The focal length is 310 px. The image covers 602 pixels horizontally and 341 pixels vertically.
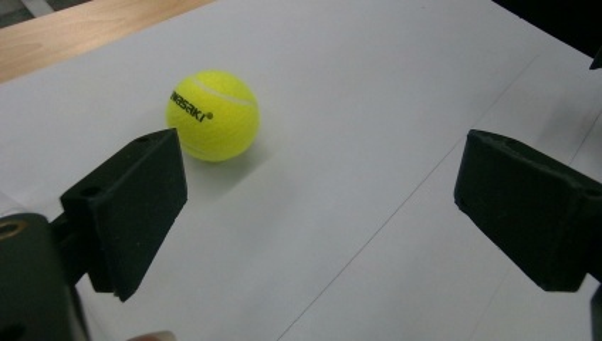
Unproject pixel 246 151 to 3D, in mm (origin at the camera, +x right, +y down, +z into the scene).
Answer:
(-44, -15, 255)

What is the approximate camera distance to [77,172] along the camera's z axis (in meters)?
0.22

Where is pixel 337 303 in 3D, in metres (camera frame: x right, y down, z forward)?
(0.025, 0.090, 0.207)

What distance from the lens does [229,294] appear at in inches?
7.83

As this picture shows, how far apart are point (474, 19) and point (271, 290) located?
0.44 meters

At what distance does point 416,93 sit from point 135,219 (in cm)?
31.4

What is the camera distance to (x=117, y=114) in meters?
0.25

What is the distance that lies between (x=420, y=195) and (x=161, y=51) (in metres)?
0.27

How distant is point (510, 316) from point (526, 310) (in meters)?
0.01

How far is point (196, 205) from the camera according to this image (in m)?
0.23

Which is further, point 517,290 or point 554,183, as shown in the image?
point 517,290

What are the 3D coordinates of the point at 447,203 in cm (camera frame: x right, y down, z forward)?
(12.7, 2.9, 26.2)

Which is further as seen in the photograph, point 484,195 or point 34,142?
point 34,142

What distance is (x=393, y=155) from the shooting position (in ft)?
0.91

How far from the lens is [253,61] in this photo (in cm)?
30.6

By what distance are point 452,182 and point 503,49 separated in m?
0.23

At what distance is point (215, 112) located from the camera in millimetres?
200

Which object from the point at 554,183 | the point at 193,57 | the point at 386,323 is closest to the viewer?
the point at 554,183

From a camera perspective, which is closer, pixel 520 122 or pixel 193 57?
pixel 193 57

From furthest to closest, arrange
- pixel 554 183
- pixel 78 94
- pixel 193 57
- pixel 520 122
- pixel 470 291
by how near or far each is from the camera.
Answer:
pixel 520 122, pixel 193 57, pixel 78 94, pixel 470 291, pixel 554 183

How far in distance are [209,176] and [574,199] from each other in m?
0.22

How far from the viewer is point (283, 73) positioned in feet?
1.00

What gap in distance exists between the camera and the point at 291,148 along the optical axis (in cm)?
26.3
